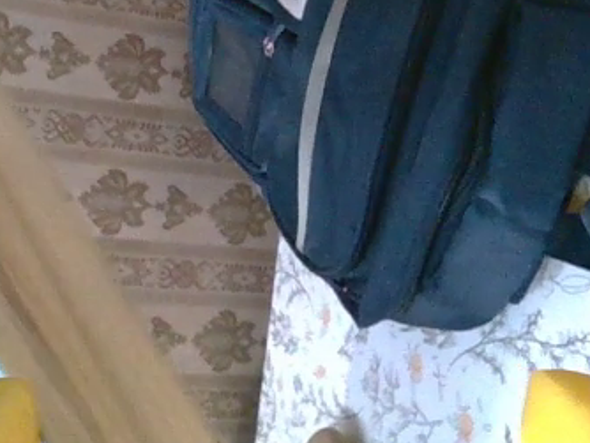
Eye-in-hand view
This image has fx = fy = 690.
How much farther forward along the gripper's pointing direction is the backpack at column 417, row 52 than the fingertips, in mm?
Approximately 261 millimetres.

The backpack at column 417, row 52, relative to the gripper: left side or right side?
Right.

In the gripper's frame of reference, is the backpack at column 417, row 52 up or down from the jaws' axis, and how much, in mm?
Down by 32 millimetres.

